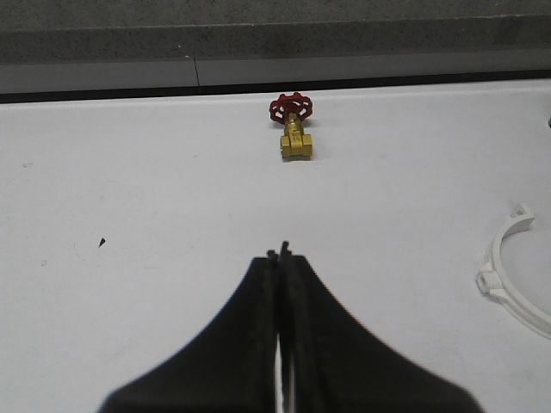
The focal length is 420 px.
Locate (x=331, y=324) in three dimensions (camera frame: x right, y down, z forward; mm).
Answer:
(11, 27, 82)

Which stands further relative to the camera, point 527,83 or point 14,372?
point 527,83

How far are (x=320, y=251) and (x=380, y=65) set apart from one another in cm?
28.6

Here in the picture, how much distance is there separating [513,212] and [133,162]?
15.89 inches

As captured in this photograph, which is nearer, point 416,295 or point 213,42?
point 416,295

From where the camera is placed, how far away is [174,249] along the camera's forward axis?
397 millimetres

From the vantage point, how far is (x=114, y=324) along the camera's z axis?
34.8cm

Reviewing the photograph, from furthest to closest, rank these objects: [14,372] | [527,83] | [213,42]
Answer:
[527,83]
[213,42]
[14,372]

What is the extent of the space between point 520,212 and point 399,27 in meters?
0.245

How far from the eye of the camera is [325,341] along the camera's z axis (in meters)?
0.075

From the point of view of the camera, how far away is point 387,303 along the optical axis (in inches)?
14.15

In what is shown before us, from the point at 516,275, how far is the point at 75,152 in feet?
1.542

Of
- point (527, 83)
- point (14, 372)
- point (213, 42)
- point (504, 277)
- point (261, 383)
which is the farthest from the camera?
point (527, 83)

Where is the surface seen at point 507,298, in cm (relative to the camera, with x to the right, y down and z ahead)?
(19.0, 9.1, 35.0)

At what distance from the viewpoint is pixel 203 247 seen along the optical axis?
0.398m

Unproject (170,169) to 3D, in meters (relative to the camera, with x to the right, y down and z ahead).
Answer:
(-0.116, -0.019, 0.466)

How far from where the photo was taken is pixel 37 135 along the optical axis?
503 mm

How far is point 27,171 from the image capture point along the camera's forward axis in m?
0.464

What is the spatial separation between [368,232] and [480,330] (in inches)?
4.84

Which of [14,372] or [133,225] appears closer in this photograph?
[14,372]

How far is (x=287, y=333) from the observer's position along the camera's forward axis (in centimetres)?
9.9

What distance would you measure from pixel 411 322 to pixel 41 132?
0.456 meters

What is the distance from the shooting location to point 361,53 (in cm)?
52.5
